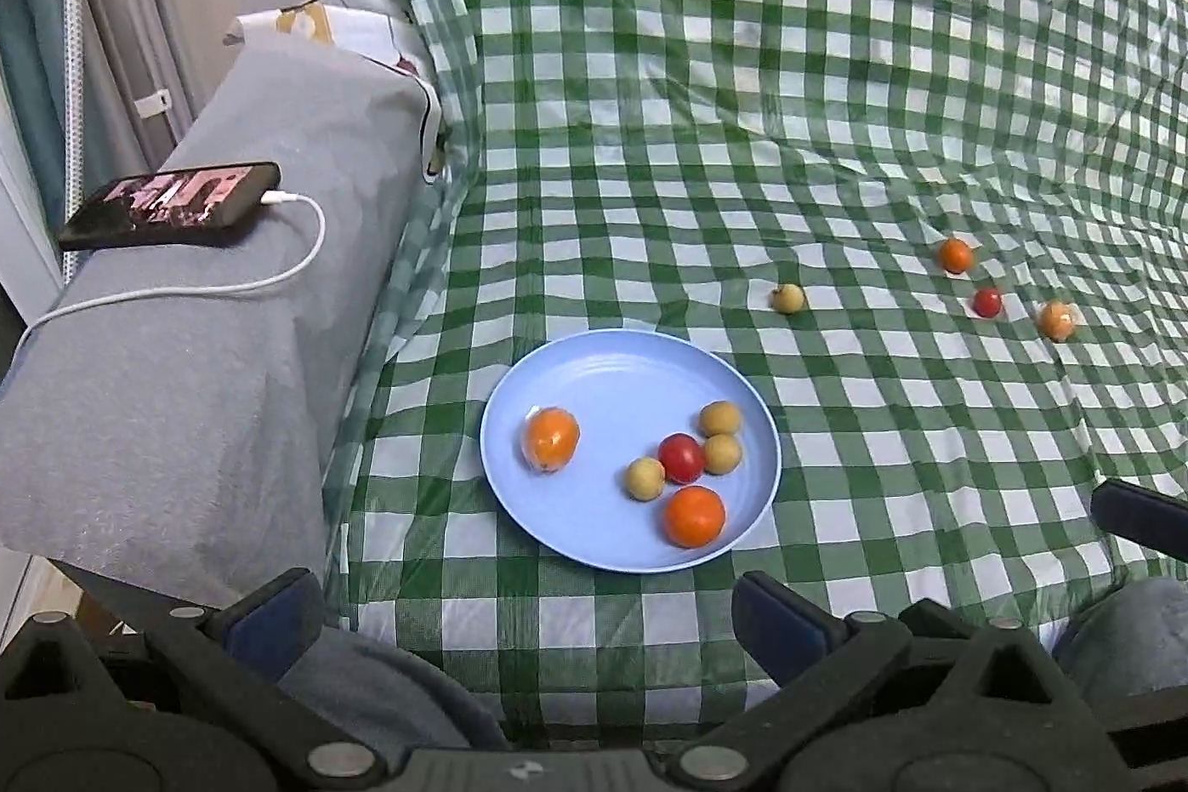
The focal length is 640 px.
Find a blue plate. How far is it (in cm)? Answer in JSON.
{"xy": [599, 382], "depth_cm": 44.9}
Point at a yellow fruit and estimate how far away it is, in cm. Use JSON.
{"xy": [787, 297], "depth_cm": 50.6}
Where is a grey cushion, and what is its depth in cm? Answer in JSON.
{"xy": [208, 365], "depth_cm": 29.4}
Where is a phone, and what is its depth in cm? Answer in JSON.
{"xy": [170, 205], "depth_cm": 33.6}
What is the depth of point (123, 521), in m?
0.235
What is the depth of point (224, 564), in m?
0.268
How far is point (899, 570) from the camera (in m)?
0.355
